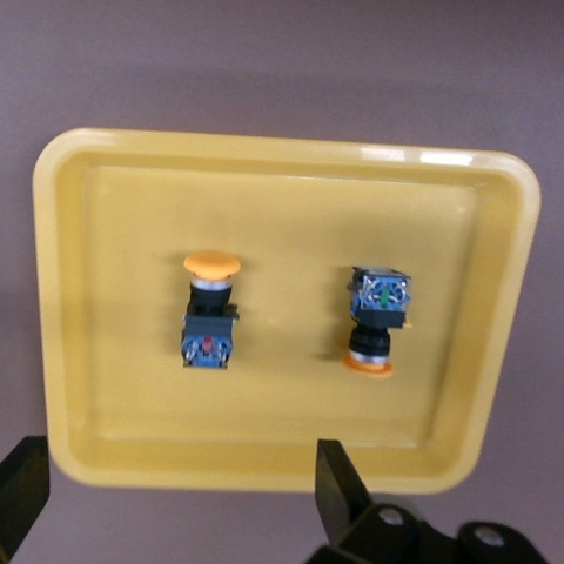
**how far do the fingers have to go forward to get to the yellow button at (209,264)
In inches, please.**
around 6.1 inches

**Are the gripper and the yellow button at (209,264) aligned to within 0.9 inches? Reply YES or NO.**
NO

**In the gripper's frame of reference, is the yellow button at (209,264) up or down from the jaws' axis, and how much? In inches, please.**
up by 2.2 inches

